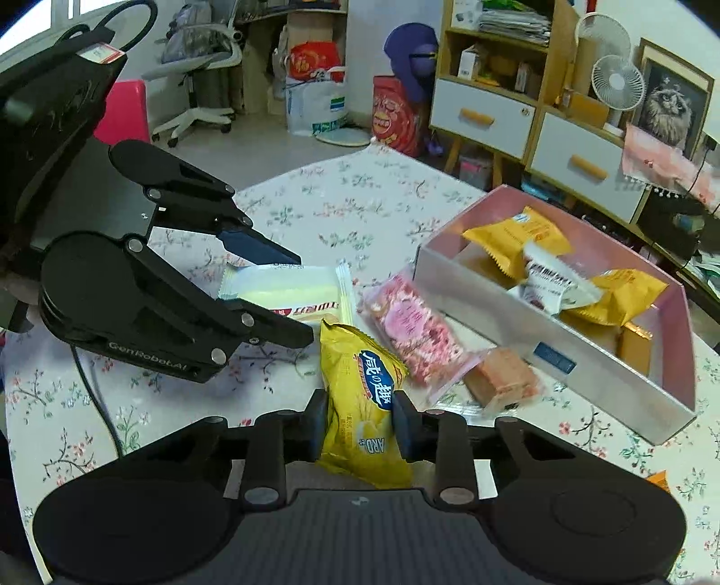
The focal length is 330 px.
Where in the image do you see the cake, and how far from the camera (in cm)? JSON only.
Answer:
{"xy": [504, 374], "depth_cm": 18.8}

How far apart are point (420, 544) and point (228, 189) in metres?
0.20

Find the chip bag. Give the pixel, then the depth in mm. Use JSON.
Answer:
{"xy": [360, 405], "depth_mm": 132}

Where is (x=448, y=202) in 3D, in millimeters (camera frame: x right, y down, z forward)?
(107, -143, 387)

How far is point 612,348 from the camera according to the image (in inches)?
9.39

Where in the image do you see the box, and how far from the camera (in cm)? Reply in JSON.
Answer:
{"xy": [563, 356], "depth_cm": 19.8}

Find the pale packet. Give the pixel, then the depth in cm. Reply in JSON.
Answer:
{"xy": [288, 293], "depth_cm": 19.2}

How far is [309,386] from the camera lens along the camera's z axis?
0.688 feet

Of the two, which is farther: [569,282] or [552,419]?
[569,282]

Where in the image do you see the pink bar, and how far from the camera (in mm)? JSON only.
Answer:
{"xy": [414, 333], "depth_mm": 209}

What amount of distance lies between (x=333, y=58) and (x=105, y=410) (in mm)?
1682

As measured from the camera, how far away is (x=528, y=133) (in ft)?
2.67

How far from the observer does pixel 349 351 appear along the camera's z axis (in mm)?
147

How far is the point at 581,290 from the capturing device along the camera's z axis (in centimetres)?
21.6

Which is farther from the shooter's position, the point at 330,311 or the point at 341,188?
the point at 341,188

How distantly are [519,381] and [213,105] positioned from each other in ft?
7.66

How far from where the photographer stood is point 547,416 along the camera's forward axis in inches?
7.59

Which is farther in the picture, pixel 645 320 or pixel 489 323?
pixel 645 320

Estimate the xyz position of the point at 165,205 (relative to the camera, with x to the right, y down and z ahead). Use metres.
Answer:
(-0.100, -0.058, 0.143)

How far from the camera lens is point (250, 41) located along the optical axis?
4.867 feet

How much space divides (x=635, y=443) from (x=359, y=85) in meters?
1.83

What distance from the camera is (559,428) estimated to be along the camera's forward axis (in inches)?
7.36
